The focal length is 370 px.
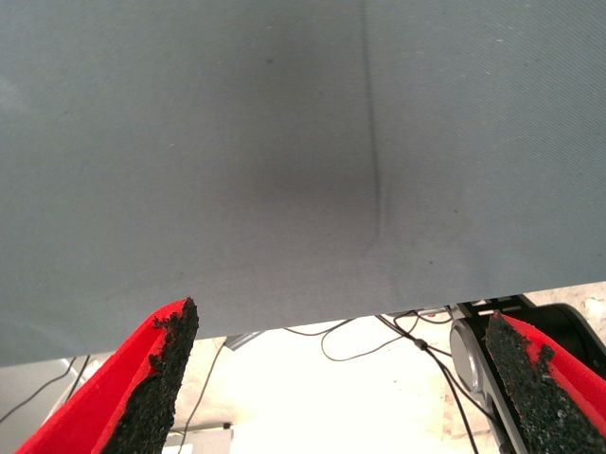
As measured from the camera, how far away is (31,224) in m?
0.206

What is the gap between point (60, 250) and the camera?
0.710 ft

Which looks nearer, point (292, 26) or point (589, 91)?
point (292, 26)

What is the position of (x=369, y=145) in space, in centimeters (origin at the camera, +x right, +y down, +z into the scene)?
(3.1, -4.4, 19.1)

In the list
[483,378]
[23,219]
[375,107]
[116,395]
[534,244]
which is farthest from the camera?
[483,378]

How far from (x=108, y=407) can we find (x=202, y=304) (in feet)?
0.615

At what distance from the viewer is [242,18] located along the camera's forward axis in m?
0.156

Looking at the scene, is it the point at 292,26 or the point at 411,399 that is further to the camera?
the point at 411,399

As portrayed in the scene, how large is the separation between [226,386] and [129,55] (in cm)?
182.1

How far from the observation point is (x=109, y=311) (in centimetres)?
24.5

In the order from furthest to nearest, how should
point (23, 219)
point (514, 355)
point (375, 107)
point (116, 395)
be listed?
point (23, 219) > point (375, 107) > point (514, 355) > point (116, 395)

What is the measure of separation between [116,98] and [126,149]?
0.083 ft

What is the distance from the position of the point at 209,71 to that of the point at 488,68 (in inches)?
5.13

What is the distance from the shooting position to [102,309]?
0.799ft

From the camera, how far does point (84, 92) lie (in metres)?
0.169

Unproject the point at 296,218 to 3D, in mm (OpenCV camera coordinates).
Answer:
(-7, -7, 213)

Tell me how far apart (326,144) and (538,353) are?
137mm

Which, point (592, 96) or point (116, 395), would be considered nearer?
point (116, 395)

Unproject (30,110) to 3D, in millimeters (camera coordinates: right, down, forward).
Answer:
(-132, -57, 172)

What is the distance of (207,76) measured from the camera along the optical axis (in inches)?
6.60

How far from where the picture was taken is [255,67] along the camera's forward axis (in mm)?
167

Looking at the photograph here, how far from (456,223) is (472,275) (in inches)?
1.83

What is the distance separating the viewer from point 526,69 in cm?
17.4
